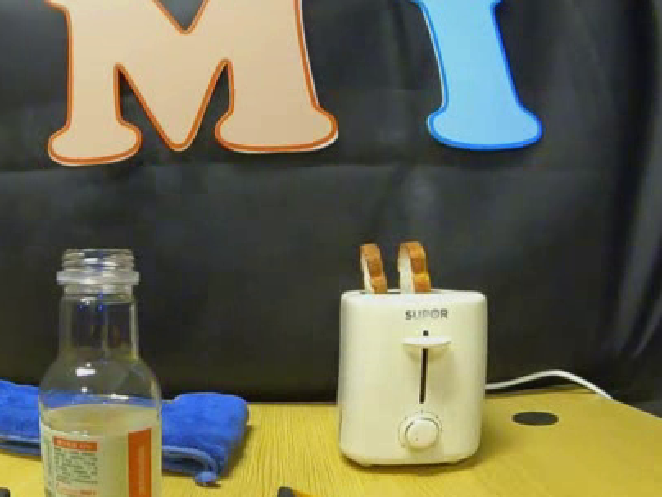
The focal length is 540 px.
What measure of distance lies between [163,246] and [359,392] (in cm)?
33.5

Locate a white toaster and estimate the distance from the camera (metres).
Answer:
[412,374], 0.421 metres

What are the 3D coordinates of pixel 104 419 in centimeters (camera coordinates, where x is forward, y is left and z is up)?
(20.9, 9.9, -8.9)

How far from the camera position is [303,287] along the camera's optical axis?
647 millimetres

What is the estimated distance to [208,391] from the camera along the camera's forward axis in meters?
0.64

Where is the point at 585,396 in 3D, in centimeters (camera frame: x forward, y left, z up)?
(64.7, -37.0, -21.4)

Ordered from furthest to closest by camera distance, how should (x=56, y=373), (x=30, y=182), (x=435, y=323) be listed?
1. (x=30, y=182)
2. (x=435, y=323)
3. (x=56, y=373)

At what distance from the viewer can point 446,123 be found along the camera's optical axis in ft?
2.18

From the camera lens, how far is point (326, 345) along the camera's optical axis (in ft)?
2.15

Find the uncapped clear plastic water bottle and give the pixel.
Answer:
[100, 440]

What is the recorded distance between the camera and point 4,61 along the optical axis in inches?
23.61

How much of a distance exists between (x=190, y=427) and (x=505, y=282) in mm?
440

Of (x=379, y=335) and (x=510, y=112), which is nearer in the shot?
(x=379, y=335)

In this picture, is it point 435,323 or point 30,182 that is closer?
point 435,323

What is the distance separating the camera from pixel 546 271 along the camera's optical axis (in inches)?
26.30

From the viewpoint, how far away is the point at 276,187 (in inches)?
25.29

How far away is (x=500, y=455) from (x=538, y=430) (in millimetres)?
90

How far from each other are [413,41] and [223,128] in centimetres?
29.8

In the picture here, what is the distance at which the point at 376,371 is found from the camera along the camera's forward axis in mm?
429
